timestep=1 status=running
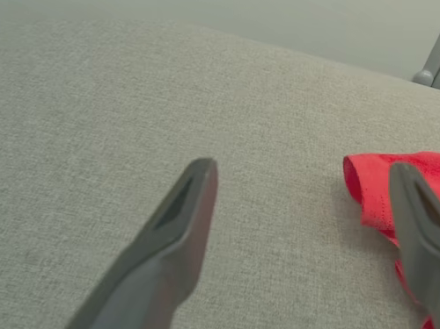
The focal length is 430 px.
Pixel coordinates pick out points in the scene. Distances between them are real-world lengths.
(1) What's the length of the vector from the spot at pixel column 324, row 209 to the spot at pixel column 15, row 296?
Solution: 186 millimeters
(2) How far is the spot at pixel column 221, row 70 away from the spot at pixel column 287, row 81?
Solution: 64 millimeters
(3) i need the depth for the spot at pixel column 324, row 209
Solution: 290 millimeters
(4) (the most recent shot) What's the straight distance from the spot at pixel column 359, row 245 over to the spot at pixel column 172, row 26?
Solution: 331 millimeters
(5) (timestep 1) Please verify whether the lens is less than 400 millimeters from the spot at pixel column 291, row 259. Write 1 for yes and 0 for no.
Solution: 1
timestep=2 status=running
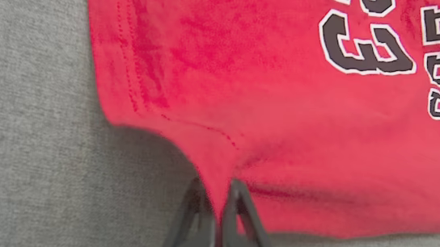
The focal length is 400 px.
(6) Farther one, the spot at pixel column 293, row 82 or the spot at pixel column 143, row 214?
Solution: the spot at pixel column 293, row 82
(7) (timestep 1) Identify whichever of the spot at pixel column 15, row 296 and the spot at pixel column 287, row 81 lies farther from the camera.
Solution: the spot at pixel column 287, row 81
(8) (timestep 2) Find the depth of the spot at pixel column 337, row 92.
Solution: 228 millimeters
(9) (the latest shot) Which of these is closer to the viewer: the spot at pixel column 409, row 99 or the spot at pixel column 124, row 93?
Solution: the spot at pixel column 124, row 93
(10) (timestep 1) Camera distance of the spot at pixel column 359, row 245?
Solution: 271 millimeters
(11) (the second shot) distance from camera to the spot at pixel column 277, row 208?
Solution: 176 millimeters
